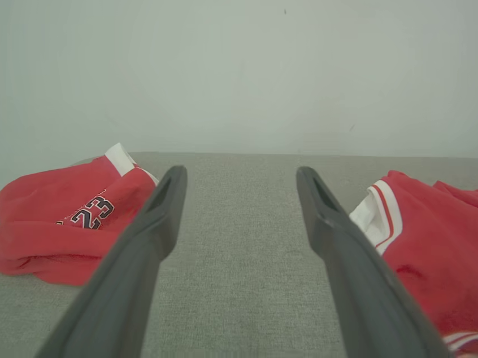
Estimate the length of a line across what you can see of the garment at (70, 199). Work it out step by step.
True span ≈ 16.8 cm
Edges: (15, 274), (103, 155)
Span in the image = sqrt((103 - 15)^2 + (274 - 155)^2) = 148 px
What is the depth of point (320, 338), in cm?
20.0
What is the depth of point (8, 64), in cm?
59.6
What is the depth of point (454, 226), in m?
0.24
